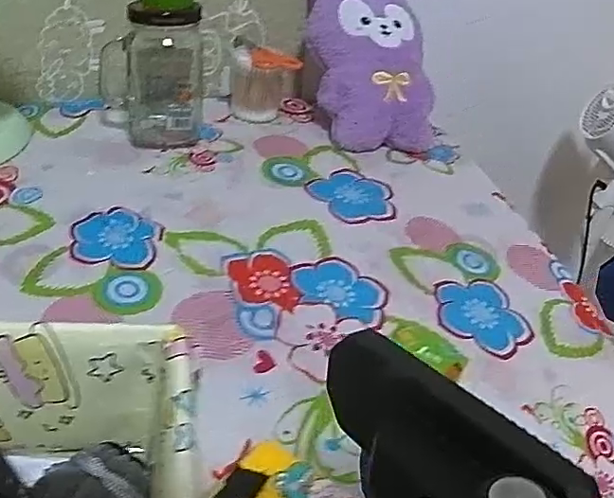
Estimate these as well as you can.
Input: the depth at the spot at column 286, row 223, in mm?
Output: 484 mm
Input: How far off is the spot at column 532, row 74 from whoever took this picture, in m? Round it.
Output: 0.81 m
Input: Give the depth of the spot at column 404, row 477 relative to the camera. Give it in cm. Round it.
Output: 7 cm
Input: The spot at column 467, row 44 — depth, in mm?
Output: 752 mm
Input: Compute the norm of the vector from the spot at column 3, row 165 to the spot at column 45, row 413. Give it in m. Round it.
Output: 0.36 m
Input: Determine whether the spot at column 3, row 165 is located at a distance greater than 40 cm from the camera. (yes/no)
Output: Yes
